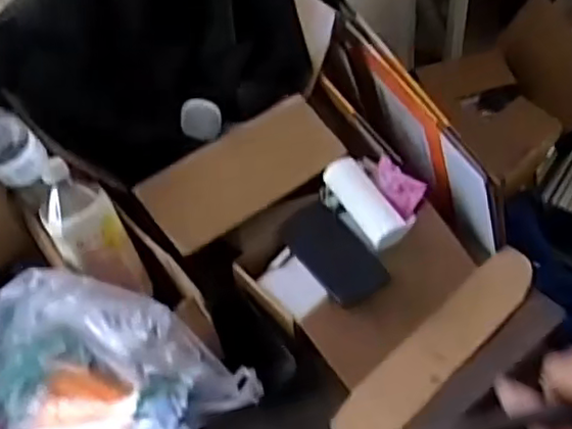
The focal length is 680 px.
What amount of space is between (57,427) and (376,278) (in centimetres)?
41.7

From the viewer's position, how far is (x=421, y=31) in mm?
2011

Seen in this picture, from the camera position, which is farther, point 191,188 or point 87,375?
point 191,188

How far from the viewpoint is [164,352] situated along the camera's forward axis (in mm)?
733

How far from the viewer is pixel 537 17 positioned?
1793 mm

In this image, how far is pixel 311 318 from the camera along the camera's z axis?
32.88 inches

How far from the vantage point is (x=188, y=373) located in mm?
735

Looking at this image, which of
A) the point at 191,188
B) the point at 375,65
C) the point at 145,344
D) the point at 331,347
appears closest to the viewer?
the point at 145,344

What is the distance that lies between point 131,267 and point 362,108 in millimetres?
434

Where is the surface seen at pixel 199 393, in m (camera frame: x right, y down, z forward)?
(-0.094, 0.197, 0.739)

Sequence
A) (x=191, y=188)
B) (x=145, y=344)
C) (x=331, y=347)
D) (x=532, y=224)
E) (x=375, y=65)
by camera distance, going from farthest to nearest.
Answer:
1. (x=532, y=224)
2. (x=375, y=65)
3. (x=191, y=188)
4. (x=331, y=347)
5. (x=145, y=344)

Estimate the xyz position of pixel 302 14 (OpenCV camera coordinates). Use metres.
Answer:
(0.027, -0.300, 1.039)

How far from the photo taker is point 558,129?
5.479 feet

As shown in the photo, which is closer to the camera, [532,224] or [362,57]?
[362,57]

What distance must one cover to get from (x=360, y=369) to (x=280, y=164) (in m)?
0.297

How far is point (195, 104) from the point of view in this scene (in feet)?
3.124

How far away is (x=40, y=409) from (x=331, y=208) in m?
0.444

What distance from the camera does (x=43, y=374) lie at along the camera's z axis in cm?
82.3

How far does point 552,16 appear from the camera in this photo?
5.756 ft

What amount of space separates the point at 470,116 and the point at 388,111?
2.472 feet

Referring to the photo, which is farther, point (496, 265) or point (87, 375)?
point (496, 265)

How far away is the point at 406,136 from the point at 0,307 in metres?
0.619

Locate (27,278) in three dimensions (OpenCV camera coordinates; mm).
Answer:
(-277, 70, 747)
